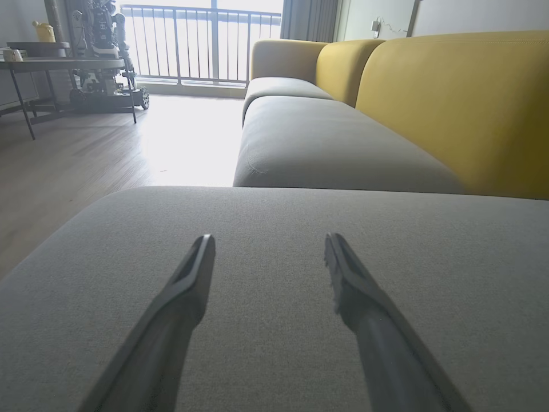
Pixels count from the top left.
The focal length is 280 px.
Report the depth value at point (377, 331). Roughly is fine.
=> Approximately 66 millimeters
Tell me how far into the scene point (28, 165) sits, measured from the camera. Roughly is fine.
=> Approximately 1396 millimeters
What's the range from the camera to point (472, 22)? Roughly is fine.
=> Approximately 1183 millimeters
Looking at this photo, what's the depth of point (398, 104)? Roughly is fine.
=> Approximately 1119 millimeters
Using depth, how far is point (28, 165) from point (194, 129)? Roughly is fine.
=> Approximately 1110 millimeters
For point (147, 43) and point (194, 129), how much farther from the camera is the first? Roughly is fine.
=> Approximately 1264 millimeters
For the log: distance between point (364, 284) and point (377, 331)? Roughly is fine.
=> Approximately 14 millimeters
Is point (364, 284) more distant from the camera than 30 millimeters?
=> Yes
